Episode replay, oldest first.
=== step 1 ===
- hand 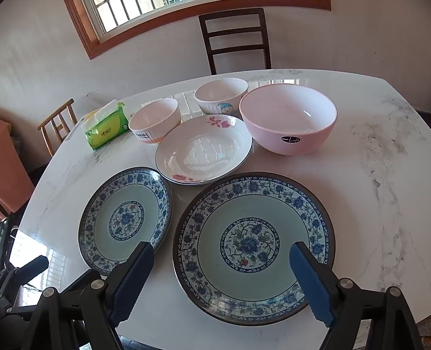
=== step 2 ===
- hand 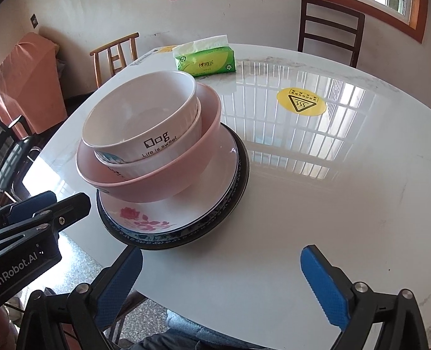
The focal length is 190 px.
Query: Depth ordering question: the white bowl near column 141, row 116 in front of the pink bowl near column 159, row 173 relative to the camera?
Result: No
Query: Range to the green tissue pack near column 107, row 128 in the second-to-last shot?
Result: Approximately 17.5 inches
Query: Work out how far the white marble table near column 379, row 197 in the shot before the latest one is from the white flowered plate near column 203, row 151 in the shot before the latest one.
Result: Approximately 12.3 inches
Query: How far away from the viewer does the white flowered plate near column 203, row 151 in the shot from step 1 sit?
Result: Approximately 13.9 inches
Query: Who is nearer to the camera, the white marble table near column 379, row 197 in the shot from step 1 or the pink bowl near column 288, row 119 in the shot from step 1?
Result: The white marble table
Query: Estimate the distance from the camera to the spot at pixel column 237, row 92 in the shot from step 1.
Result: Approximately 16.1 inches
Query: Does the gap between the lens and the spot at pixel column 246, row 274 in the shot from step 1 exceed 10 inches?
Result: No
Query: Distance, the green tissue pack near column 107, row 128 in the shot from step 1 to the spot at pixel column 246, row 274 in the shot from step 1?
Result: Approximately 18.5 inches
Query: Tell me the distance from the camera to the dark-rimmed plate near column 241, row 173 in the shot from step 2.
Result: Approximately 8.1 inches
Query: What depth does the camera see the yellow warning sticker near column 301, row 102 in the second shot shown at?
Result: Approximately 12.5 inches
